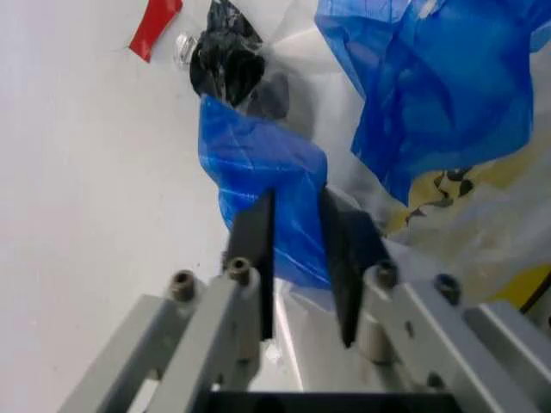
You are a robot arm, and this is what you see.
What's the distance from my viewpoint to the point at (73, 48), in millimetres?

The distance from the camera to the point at (73, 48) is 283 mm.

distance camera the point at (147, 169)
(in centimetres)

From where the picture was taken, the point at (147, 169) is about 27.4 cm away.

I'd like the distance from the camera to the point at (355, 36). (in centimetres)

Measured from the camera, the point at (355, 36) is 15.4 cm away.

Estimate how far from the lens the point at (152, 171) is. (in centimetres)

The camera sees the point at (152, 171) at a depth of 27.3 cm.

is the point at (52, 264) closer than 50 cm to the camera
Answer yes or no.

yes

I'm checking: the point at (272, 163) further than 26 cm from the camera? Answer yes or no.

no

